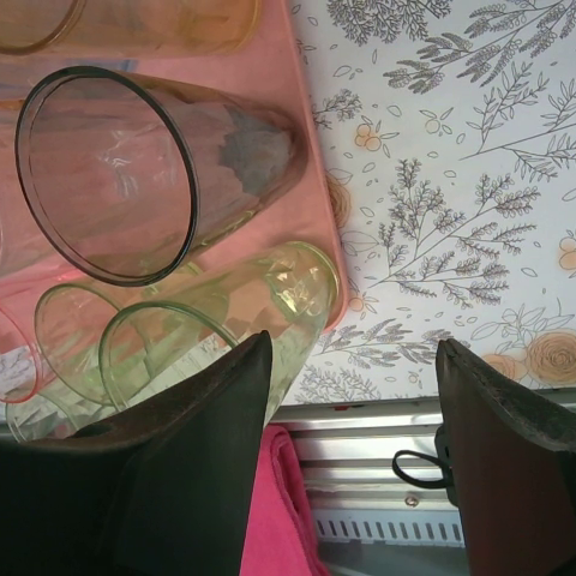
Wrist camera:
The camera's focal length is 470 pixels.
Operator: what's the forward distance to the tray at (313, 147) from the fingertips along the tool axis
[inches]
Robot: Approx. 6.7in.
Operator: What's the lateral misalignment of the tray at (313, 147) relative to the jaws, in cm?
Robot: 2.7cm left, more or less.
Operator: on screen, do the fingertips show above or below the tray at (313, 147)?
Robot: The fingertips appear below the tray at (313, 147) in the shot.
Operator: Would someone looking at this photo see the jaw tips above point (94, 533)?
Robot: Yes.
